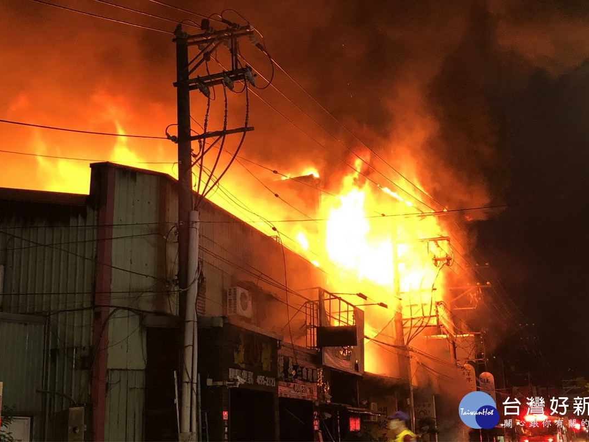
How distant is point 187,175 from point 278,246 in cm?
933

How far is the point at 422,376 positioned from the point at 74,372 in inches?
962

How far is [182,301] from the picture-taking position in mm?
14233

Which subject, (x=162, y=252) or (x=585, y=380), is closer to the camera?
(x=162, y=252)

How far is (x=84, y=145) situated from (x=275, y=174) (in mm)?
9757

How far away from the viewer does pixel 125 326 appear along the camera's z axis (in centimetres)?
1584

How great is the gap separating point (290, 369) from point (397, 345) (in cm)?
1044

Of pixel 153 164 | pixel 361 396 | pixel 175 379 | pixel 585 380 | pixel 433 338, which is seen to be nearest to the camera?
pixel 175 379

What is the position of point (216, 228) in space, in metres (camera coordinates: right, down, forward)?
(-2.34, 0.22, 19.37)

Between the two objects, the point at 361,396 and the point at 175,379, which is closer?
the point at 175,379

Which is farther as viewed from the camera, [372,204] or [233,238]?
[372,204]

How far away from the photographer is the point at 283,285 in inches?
926

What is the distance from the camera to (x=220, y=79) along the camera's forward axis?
1512cm

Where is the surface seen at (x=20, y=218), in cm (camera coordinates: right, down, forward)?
(-707, -6, 1667)

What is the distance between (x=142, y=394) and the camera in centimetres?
1561

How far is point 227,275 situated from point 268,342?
240 cm

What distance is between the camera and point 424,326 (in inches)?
1186

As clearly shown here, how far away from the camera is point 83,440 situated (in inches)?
520

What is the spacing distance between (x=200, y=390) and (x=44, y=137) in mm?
13508

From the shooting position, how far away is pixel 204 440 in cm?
1543

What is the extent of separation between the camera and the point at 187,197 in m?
14.8

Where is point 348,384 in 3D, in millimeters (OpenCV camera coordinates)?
(2187, 6685, 26376)

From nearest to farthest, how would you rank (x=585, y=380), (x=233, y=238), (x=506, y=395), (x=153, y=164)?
(x=233, y=238) → (x=153, y=164) → (x=506, y=395) → (x=585, y=380)
